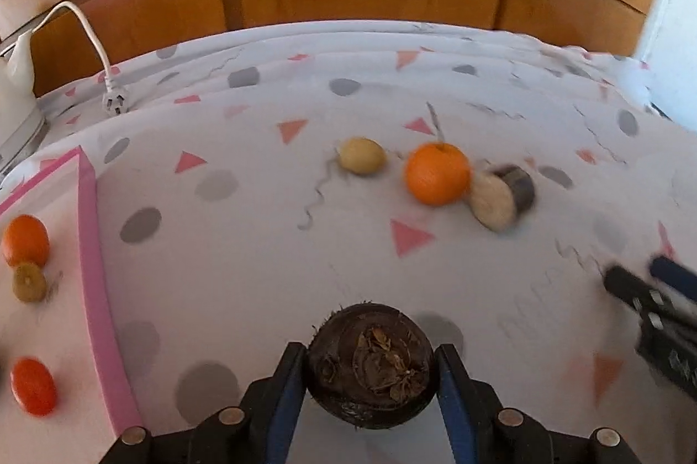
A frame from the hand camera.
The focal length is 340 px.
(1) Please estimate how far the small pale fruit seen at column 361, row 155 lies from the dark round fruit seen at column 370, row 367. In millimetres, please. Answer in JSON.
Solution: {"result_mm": 146}
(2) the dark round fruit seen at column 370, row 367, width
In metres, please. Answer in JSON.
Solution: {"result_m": 0.043}
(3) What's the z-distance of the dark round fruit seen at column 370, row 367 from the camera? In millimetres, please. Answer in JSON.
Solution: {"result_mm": 102}
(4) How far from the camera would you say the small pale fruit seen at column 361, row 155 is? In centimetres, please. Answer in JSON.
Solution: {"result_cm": 20.8}
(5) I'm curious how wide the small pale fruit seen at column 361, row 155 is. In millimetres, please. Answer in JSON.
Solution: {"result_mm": 31}
